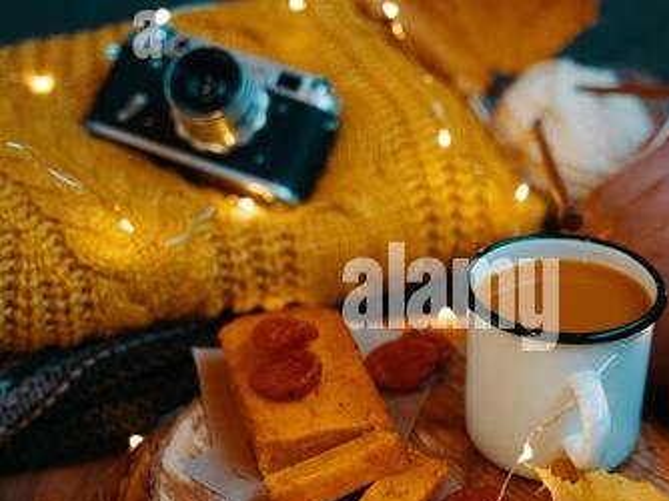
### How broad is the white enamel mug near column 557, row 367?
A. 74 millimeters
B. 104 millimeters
A. 74 millimeters

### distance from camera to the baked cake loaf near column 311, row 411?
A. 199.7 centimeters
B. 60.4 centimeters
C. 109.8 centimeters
B. 60.4 centimeters

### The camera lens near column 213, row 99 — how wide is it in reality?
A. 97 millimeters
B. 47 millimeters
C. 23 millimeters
B. 47 millimeters

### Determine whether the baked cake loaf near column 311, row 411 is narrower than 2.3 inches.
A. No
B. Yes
A. No

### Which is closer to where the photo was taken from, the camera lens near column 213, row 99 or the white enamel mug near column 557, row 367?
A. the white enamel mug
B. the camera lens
A. the white enamel mug

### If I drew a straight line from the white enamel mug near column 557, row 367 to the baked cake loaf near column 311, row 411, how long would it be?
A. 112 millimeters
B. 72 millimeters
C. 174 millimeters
A. 112 millimeters

